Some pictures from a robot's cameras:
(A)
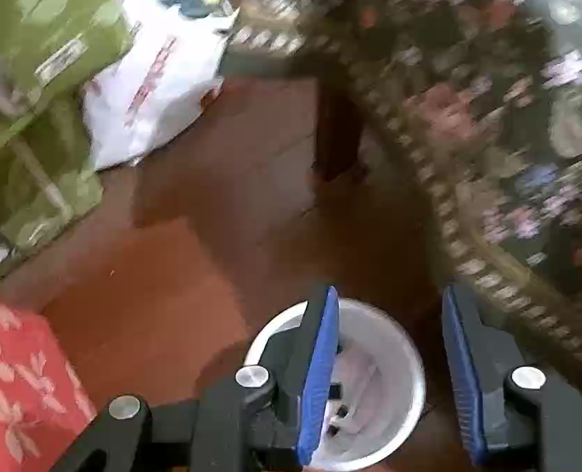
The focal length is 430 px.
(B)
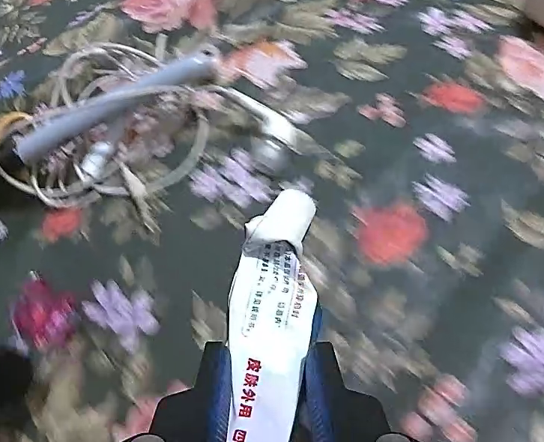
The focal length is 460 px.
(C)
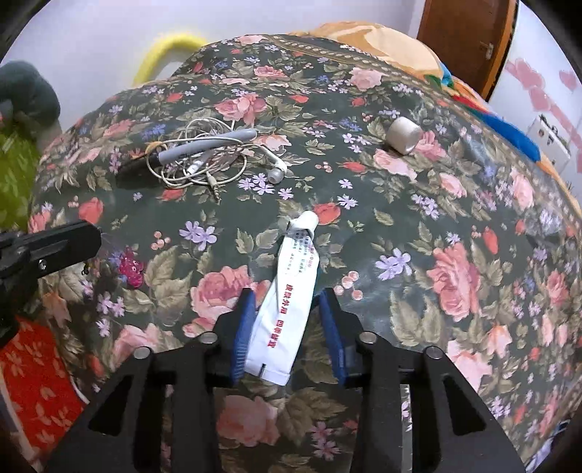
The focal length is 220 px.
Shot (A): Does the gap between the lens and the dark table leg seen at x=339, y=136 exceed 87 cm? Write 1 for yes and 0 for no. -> 0
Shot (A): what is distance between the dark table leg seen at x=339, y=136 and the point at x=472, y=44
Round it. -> Close to 36 cm.
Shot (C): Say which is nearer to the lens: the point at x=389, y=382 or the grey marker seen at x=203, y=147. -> That's the point at x=389, y=382.
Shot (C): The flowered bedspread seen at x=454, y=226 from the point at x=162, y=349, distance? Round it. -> 24 cm or so.
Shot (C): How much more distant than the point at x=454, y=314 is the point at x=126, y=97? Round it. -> The point at x=126, y=97 is 11 cm farther back.
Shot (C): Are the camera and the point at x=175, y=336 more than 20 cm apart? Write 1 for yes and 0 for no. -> 0
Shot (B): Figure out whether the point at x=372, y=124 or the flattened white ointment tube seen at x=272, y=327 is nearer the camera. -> The flattened white ointment tube seen at x=272, y=327 is in front.
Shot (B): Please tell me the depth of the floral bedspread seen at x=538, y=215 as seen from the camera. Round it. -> Maybe 13 cm.
